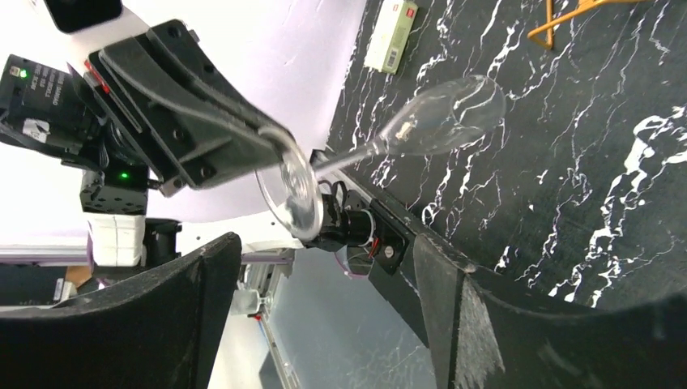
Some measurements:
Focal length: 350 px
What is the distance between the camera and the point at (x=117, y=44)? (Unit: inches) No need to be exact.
8 in
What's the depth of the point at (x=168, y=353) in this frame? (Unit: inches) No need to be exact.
3 in
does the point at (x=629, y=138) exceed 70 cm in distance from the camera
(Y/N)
N
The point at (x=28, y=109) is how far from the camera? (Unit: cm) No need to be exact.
25 cm
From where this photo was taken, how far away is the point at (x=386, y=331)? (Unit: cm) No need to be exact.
57 cm
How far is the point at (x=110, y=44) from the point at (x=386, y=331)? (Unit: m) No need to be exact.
0.52 m
